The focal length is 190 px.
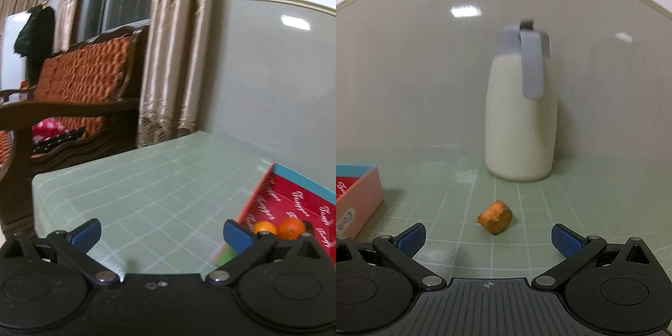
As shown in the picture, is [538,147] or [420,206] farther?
[538,147]

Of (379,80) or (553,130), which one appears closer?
(553,130)

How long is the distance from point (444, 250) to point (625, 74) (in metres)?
0.545

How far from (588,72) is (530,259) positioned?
429mm

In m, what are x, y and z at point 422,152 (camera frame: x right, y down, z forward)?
(-0.206, -0.043, 0.463)

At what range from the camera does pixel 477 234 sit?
203 millimetres

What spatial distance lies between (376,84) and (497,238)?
1.595ft

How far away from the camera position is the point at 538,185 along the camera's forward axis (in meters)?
0.320

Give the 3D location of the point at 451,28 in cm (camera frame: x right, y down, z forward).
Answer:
(-11.3, -33.0, 35.7)

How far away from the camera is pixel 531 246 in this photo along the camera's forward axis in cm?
19.0

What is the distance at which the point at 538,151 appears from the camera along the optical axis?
0.306m

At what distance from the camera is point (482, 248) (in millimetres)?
184

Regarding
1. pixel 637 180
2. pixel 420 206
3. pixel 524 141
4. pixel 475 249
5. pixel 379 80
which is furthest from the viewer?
pixel 379 80

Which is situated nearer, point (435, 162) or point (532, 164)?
point (532, 164)

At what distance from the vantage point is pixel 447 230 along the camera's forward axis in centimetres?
20.5

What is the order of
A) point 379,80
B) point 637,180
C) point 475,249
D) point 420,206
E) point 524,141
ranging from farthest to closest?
point 379,80 > point 637,180 > point 524,141 > point 420,206 > point 475,249

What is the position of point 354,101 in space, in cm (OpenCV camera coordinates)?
(-41.9, -20.0, 40.7)

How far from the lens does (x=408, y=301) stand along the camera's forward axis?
40 millimetres

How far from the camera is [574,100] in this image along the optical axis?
0.420m

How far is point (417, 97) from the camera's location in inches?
16.36

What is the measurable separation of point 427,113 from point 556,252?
0.408 metres

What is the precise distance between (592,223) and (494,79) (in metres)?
0.258

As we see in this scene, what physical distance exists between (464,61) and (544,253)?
0.412 m
